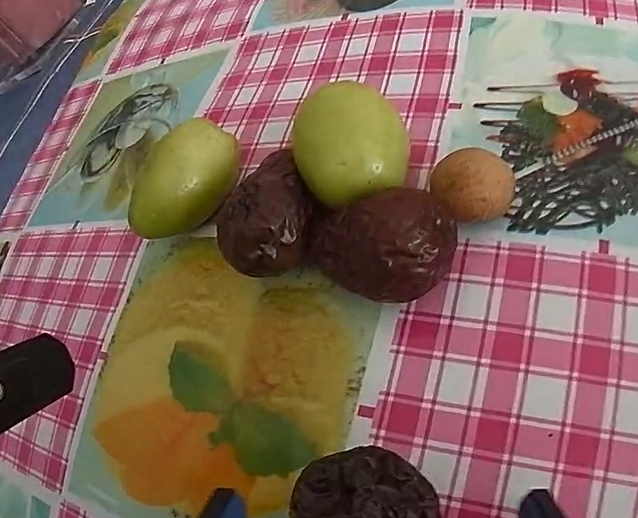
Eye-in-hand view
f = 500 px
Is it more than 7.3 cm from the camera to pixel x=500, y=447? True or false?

true

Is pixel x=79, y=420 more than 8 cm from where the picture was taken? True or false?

true

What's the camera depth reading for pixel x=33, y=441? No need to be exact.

19 cm

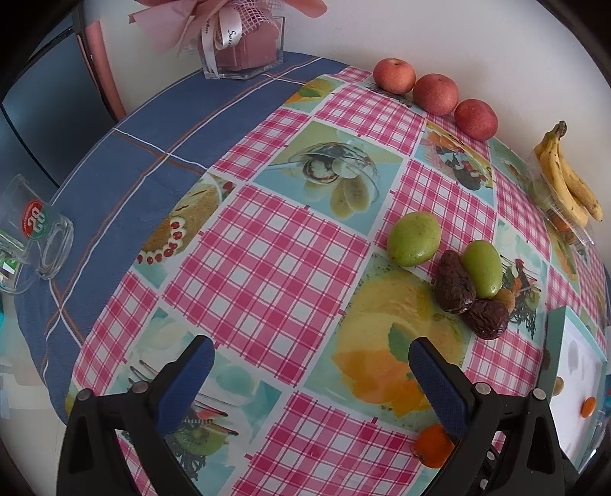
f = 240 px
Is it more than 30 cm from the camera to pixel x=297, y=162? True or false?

false

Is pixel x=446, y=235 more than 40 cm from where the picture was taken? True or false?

false

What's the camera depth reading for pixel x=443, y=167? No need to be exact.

21 cm

